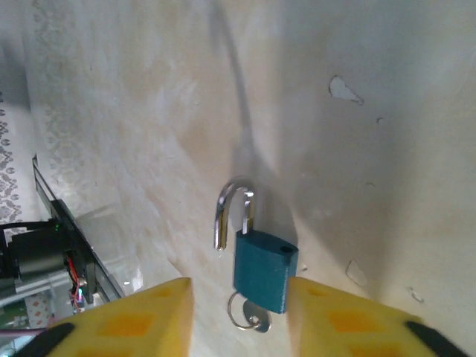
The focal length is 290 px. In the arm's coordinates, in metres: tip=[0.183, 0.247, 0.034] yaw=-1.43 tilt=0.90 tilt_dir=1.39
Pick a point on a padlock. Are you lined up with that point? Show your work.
Padlock: at (265, 269)
Where the gripper would land if it went straight down: (271, 276)
Offset right in the image ≈ -0.004 m
Offset up in the image ≈ 0.002 m
Image right, in the arm's axes = (cos(yaw), sin(yaw)) = (cos(-1.43), sin(-1.43)) = (0.140, -0.990)
Image up, in the arm's axes = (-sin(yaw), cos(yaw)) = (0.990, 0.140)
Move = offset right × image right + offset up × image up = -0.004 × (0.140, -0.990) + 0.002 × (0.990, 0.140) = (0.001, 0.004) m
Goal = tip + move = (0.183, 0.247) + (0.001, 0.004) = (0.184, 0.251) m
Distance to move = √(0.001² + 0.004²) = 0.004 m
Lined up (within 0.02 m)? 0.004 < 0.02, so yes
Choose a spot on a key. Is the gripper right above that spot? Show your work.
Key: at (249, 318)
Where the gripper would land if it went straight down: (271, 276)
Offset right in the image ≈ -0.022 m
Offset up in the image ≈ -0.032 m
Image right, in the arm's axes = (cos(yaw), sin(yaw)) = (cos(-1.43), sin(-1.43)) = (0.140, -0.990)
Image up, in the arm's axes = (-sin(yaw), cos(yaw)) = (0.990, 0.140)
Move = offset right × image right + offset up × image up = -0.022 × (0.140, -0.990) + (-0.032) × (0.990, 0.140) = (-0.035, 0.017) m
Goal = tip + move = (0.183, 0.247) + (-0.035, 0.017) = (0.148, 0.264) m
Distance to move = √((-0.035)² + 0.017²) = 0.039 m
Lined up (within 0.02 m)? 0.039 ≥ 0.02, so no
